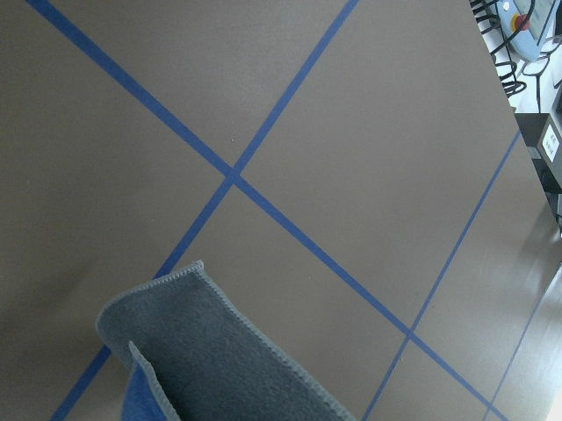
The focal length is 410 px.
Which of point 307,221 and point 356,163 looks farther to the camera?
point 356,163

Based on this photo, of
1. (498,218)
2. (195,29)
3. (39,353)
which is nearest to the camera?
(39,353)

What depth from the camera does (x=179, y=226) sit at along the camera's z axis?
355 mm

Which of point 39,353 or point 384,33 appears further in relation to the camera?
point 384,33

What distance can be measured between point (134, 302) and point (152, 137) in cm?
13.1

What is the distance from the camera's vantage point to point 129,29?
303mm

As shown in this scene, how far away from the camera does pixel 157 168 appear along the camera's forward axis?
0.335 meters

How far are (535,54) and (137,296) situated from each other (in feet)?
3.052

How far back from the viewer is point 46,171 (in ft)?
0.942

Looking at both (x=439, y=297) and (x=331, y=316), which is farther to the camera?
(x=439, y=297)

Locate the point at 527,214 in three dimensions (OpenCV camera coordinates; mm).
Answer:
(471, 3, 782)

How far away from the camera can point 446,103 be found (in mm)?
559

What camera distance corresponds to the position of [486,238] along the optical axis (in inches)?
27.48

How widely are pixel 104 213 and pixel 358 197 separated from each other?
0.937ft

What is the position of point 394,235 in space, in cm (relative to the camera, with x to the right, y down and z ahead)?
(15.0, 3.0, 54.2)

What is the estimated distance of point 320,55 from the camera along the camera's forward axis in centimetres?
41.4

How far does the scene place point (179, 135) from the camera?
0.341 metres

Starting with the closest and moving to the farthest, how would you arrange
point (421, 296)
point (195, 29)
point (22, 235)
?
point (22, 235) → point (195, 29) → point (421, 296)

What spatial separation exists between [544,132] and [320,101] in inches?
26.47

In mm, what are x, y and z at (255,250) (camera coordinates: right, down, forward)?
(-26, 38, 409)

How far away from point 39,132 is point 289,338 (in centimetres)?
31.8

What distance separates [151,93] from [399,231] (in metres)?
0.363

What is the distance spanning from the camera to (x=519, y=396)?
3.068 ft
